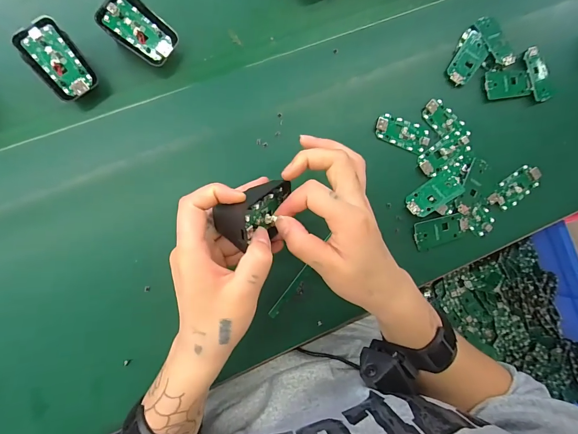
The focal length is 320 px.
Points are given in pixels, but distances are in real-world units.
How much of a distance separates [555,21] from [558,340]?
0.687 meters

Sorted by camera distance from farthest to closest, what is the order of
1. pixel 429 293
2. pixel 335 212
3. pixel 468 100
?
pixel 429 293, pixel 468 100, pixel 335 212

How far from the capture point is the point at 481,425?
0.250 m

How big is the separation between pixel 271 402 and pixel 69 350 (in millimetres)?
204

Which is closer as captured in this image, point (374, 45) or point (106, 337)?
point (106, 337)

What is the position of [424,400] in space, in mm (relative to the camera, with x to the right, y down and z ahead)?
(110, 150, 274)

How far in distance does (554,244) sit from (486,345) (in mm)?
262

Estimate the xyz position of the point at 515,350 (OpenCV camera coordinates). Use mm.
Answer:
(497, 291, 737)

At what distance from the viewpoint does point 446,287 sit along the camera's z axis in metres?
0.714

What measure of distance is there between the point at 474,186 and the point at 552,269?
1.811 ft

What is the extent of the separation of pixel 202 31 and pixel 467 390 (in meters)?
0.472

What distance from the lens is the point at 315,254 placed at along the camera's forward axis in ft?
0.808

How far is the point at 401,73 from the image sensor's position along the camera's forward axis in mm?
364

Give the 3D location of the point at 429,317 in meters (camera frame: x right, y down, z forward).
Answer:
(0.124, 0.088, 0.293)

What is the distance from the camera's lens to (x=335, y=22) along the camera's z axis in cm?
36.2

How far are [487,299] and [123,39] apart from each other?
32.08 inches

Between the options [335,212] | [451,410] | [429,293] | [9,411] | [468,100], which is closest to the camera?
[335,212]

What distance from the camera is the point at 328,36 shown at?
355 mm

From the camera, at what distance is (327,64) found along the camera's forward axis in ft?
1.155

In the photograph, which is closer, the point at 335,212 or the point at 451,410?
the point at 335,212

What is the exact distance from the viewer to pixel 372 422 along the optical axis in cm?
25.3

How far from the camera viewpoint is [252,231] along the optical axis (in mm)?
238

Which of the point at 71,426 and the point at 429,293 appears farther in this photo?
the point at 429,293
